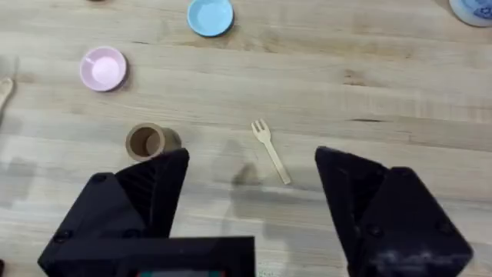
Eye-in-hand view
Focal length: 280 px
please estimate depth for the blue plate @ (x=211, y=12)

Depth: 48.9 cm.

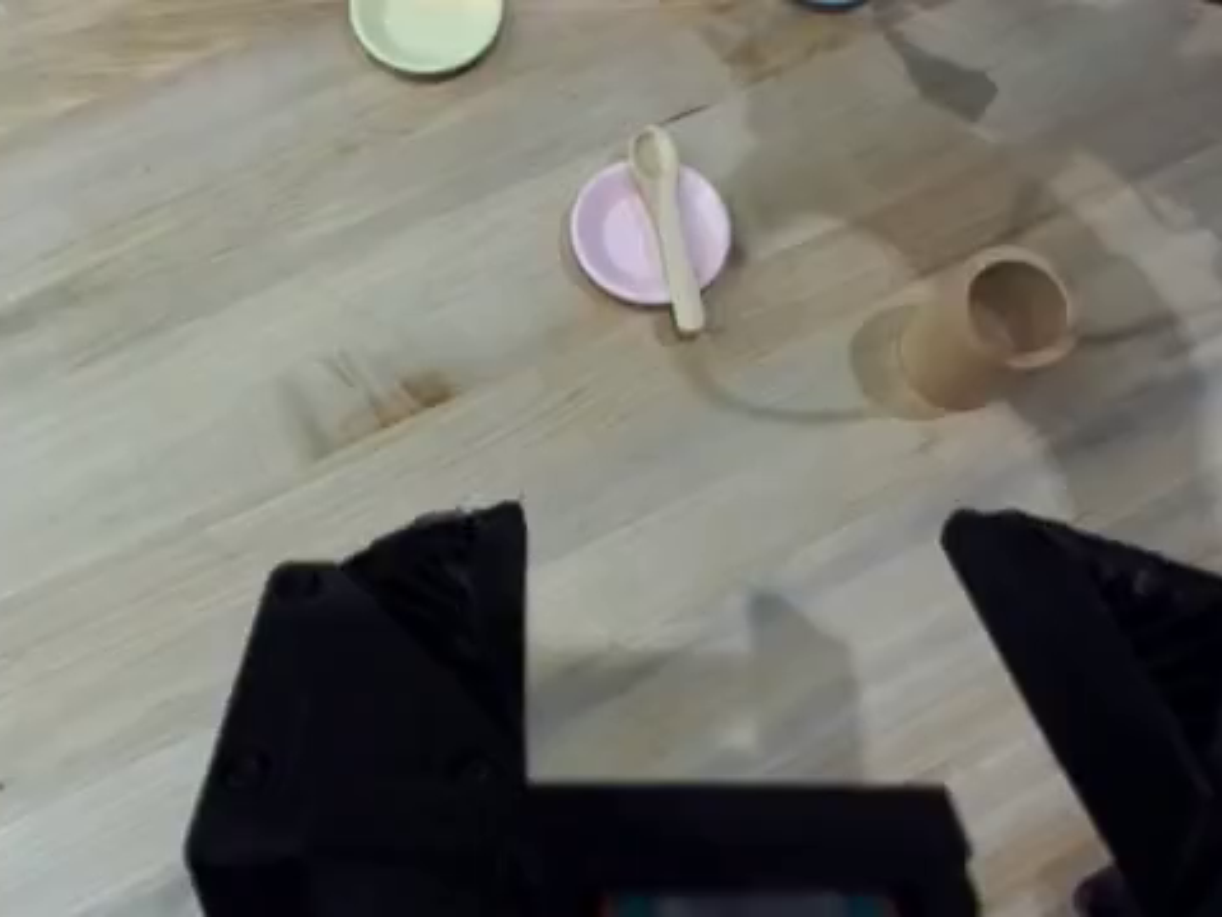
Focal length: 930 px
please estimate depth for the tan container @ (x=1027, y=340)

Depth: 43.0 cm.

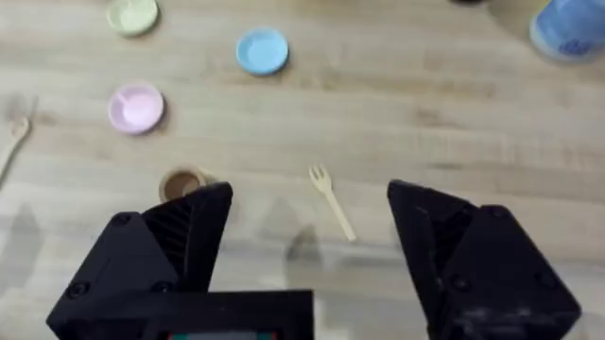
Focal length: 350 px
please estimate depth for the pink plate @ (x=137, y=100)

Depth: 51.0 cm.

